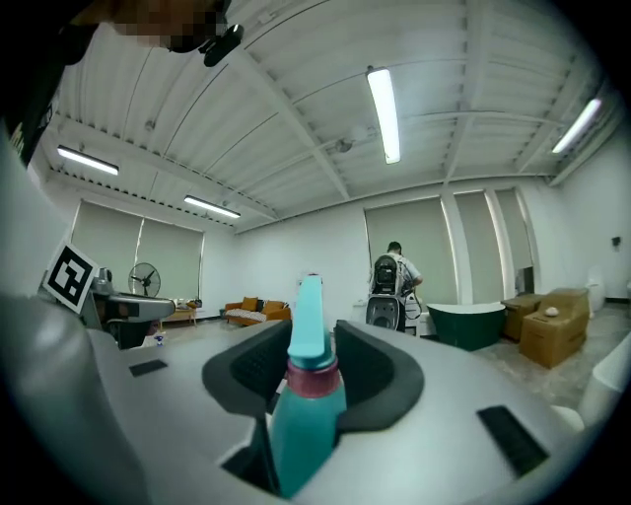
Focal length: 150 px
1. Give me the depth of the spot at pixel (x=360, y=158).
About 1941 millimeters from the camera.
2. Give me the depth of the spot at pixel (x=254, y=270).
About 3810 millimeters from the camera.
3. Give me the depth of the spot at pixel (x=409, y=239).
About 2429 millimeters from the camera.
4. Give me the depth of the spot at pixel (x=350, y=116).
About 1289 millimeters from the camera.
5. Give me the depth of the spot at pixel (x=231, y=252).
About 4208 millimeters from the camera.
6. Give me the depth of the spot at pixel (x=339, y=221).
About 3002 millimeters from the camera.
